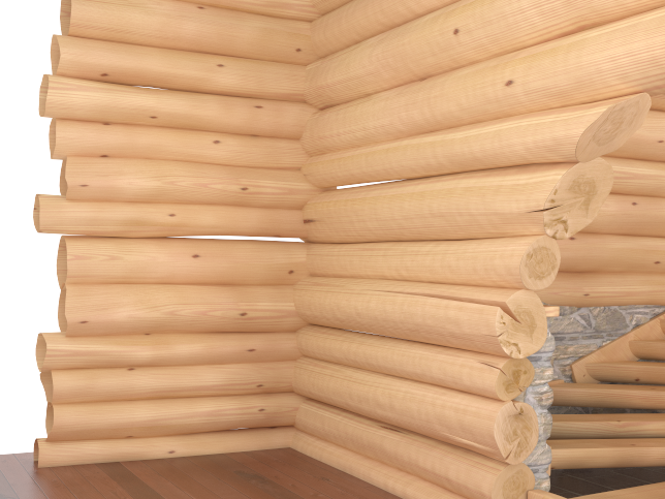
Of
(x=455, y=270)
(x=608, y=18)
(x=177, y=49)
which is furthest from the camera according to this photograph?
(x=177, y=49)

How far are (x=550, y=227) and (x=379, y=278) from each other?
2.08m

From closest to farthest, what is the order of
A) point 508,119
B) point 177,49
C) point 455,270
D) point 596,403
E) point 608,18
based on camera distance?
point 608,18
point 508,119
point 455,270
point 596,403
point 177,49

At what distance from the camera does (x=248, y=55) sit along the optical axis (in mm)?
8494

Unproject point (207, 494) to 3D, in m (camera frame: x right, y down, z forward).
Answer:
(-0.96, 1.86, 6.87)

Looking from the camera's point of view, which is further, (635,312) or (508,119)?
(635,312)

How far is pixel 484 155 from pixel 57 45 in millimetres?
3935

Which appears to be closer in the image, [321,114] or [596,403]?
[596,403]

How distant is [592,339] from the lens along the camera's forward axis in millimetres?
8155

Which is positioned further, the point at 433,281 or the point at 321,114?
the point at 321,114

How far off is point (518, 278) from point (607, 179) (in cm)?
83

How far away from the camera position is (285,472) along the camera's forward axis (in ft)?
25.0

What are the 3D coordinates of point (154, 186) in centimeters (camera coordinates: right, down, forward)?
(-155, -55, 803)

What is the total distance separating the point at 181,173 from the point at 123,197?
1.82ft

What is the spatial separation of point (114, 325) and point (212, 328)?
910 mm

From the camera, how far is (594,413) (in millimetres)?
8122

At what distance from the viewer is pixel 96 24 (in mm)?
7793

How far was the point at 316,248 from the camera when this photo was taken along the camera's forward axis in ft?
28.4

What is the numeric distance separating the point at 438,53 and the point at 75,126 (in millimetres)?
3129

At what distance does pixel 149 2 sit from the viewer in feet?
26.3

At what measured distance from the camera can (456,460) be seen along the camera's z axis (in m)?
6.42

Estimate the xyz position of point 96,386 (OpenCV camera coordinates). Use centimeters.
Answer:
(-204, 119, 784)

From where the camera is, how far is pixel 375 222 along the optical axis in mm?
7544
